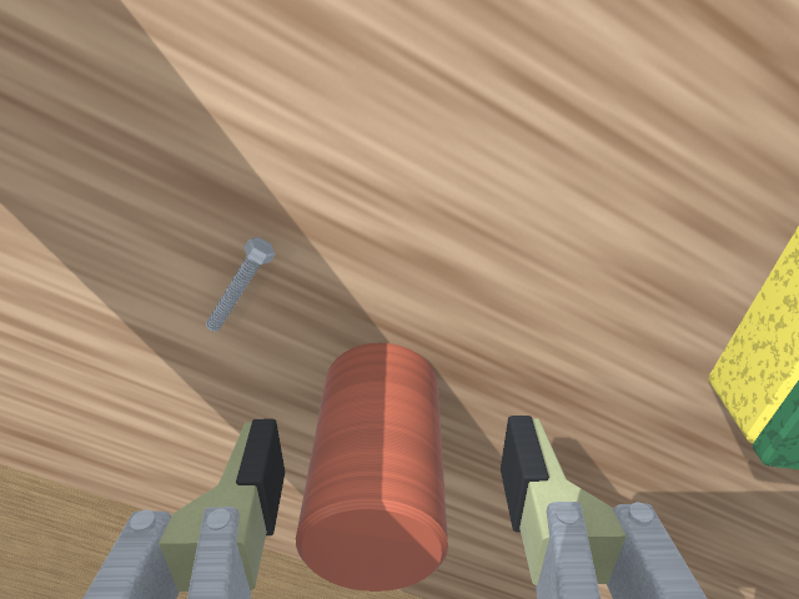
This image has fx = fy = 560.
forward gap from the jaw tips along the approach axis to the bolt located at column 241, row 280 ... 0.021 m.
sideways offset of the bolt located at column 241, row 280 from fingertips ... Left: 0.037 m.
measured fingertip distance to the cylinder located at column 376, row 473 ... 0.026 m.
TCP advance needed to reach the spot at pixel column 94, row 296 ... 0.027 m.
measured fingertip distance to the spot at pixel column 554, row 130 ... 0.085 m.
